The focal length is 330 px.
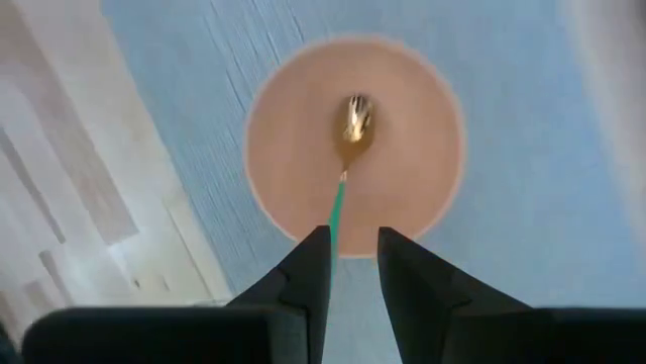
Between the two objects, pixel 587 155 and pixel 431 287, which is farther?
pixel 587 155

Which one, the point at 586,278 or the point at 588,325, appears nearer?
the point at 588,325

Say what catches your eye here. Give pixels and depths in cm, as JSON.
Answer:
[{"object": "green handle", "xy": [336, 206], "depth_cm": 31.1}, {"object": "gold spoon", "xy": [352, 127], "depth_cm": 30.0}, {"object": "salmon bowl", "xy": [424, 192], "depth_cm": 29.6}]

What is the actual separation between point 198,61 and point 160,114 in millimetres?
61

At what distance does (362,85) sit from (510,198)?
0.606 feet

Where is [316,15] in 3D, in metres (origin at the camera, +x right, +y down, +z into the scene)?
(-0.005, -0.145, 0.282)

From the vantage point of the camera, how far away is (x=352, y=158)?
0.307 metres

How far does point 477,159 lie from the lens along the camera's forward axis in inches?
12.92

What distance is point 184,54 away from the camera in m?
0.298

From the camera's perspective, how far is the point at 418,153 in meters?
0.298

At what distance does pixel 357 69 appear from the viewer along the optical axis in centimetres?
28.9

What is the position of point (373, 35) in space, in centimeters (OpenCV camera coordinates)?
(4.5, -12.8, 28.2)

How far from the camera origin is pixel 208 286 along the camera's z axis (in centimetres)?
39.7

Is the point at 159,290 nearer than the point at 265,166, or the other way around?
the point at 265,166

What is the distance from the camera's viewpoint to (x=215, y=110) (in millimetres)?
301

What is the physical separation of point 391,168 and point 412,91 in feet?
0.233

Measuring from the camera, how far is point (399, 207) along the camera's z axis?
299 mm

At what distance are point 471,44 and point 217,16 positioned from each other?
225mm
